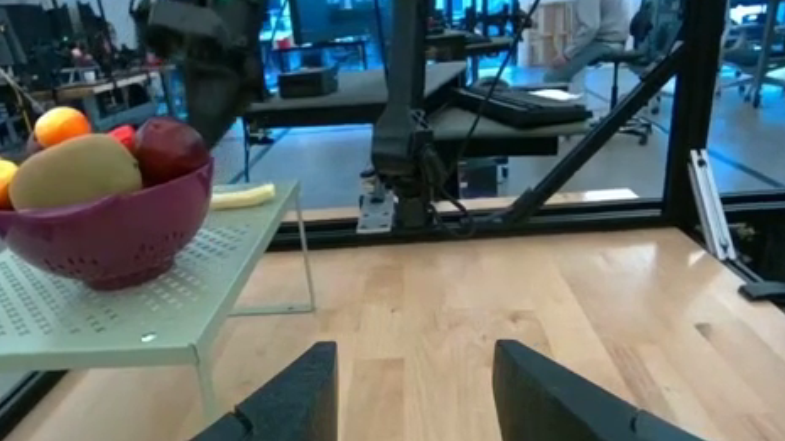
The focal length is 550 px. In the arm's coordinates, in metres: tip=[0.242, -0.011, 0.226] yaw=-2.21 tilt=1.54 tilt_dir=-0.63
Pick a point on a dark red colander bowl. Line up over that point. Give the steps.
Dark red colander bowl: pixel (105, 242)
Where the gripper would land: below the image
Error right in the image ≈ -0.163 m
Error up in the image ≈ 0.203 m
Image right, in the arm's axes = (cos(yaw), sin(yaw)) = (cos(-2.21), sin(-2.21)) = (-0.597, -0.803)
Image up, in the arm's axes = (-sin(yaw), cos(yaw)) = (0.803, -0.597)
Move = error right × image right + error up × image up = -0.163 × (-0.597, -0.803) + 0.203 × (0.803, -0.597) = (0.260, 0.010) m
Target = tip + move = (0.242, -0.011) + (0.260, 0.010) = (0.502, -0.001) m
Length of the move = √(0.260² + 0.010²) = 0.260 m
Already lined up (within 0.02 m)? 0.260 ≥ 0.02, so no
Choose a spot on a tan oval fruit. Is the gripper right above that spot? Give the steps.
Tan oval fruit: pixel (81, 171)
Where the gripper would land: below the image
Error right in the image ≈ -0.167 m
Error up in the image ≈ 0.205 m
Image right, in the arm's axes = (cos(yaw), sin(yaw)) = (cos(-2.21), sin(-2.21)) = (-0.597, -0.803)
Image up, in the arm's axes = (-sin(yaw), cos(yaw)) = (0.803, -0.597)
Move = error right × image right + error up × image up = -0.167 × (-0.597, -0.803) + 0.205 × (0.803, -0.597) = (0.264, 0.012) m
Target = tip + move = (0.242, -0.011) + (0.264, 0.012) = (0.506, 0.001) m
Length of the move = √(0.264² + 0.012²) = 0.264 m
Lined up (within 0.02 m)? 0.264 ≥ 0.02, so no
